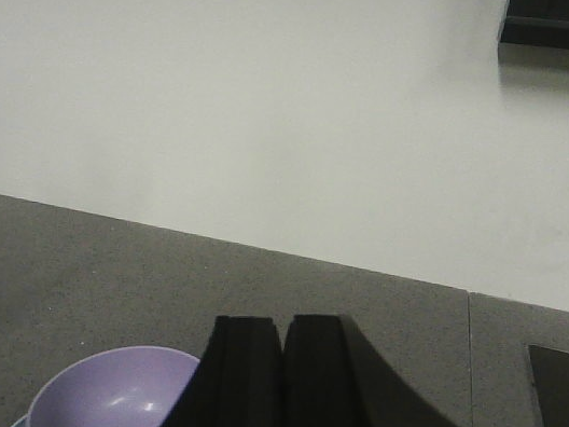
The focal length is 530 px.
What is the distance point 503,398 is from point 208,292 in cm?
33.7

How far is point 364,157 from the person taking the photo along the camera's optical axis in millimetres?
675

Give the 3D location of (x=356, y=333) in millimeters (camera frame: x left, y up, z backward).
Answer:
(-14, -24, -107)

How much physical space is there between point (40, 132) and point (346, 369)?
0.827 m

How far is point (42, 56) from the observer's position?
2.522 ft

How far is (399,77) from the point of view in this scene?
0.631 m

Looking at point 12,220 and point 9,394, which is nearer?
point 9,394

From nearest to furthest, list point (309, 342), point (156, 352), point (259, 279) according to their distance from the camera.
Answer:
point (309, 342) < point (156, 352) < point (259, 279)

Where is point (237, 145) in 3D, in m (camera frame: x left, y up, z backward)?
(0.063, 0.093, -0.724)

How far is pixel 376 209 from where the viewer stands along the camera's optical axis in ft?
2.275

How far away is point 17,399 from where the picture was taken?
1.519 ft

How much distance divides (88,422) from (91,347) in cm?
13.6

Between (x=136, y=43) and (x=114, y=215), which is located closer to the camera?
(x=136, y=43)

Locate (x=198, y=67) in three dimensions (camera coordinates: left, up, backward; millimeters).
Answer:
(112, 192, -703)

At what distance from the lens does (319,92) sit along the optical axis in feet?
2.183

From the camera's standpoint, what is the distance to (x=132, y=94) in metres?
0.746

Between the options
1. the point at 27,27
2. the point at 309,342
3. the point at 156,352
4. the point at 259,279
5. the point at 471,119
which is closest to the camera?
the point at 309,342

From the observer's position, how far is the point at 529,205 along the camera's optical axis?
63.4cm

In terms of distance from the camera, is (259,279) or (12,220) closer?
(259,279)

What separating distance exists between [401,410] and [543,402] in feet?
1.629

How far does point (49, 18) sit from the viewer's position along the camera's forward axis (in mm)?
746

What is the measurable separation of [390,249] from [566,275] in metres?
0.208

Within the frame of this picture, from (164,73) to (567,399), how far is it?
599 millimetres
